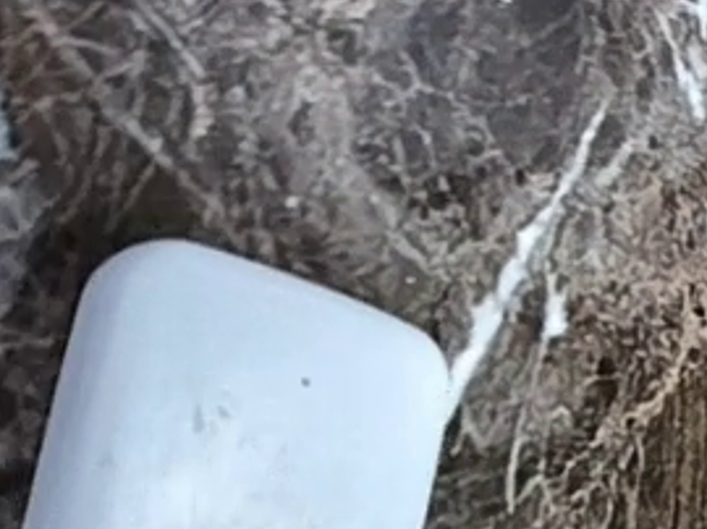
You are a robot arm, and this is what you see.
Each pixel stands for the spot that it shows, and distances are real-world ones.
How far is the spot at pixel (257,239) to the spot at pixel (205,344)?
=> 1.2 in
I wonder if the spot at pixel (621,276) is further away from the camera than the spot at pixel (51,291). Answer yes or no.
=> yes
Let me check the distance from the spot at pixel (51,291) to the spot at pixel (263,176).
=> 1.4 in
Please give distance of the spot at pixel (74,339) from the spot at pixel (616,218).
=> 4.7 in
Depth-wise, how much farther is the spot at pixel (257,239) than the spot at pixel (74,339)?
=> 1.1 in
